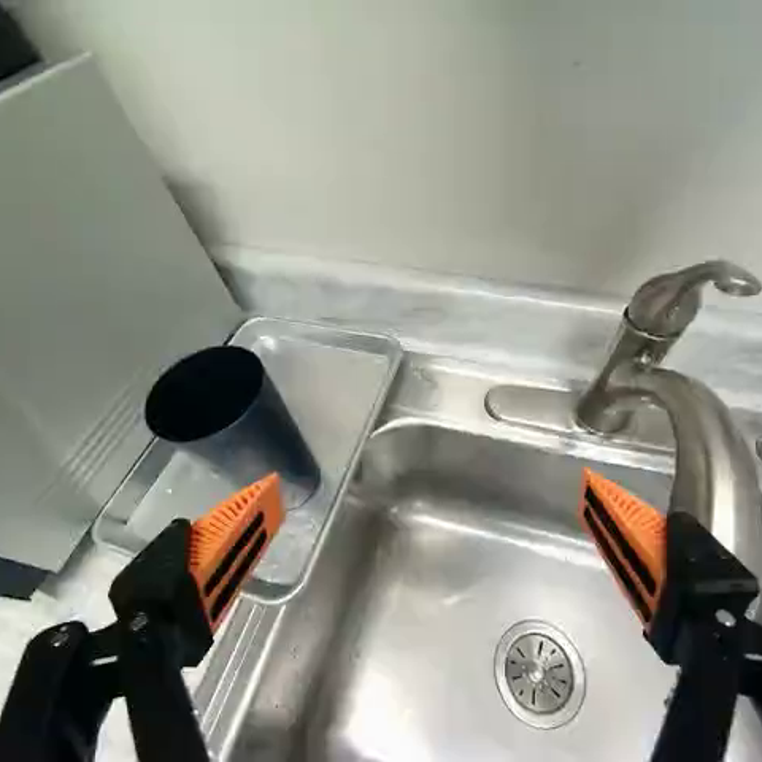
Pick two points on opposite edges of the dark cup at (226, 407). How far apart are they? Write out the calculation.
True span ≈ 14.4 cm
Opposite edges: (167, 372), (313, 459)
Span in the image = sqrt((313 - 167)^2 + (459 - 372)^2) = 170 px
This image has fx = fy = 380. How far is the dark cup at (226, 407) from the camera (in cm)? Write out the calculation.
Distance = focal length * true span / span in the image = 380 * 14.4 / 170 = 32.2 cm
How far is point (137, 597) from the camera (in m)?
0.103
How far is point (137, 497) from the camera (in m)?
0.404
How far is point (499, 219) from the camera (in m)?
0.391
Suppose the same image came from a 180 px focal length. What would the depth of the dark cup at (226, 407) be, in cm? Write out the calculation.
Distance = focal length * true span / span in the image = 180 * 14.4 / 170 = 15.2 cm
